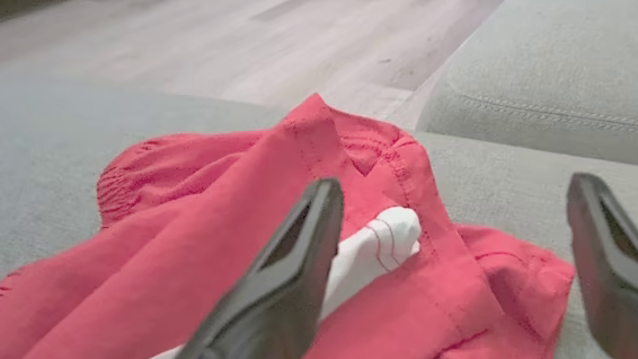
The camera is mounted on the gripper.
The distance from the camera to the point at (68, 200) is 35.7 cm.
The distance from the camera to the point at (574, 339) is 21.0 cm.
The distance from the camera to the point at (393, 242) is 20.1 cm.
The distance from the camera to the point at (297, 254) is 9.1 cm.
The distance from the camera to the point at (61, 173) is 38.9 cm.
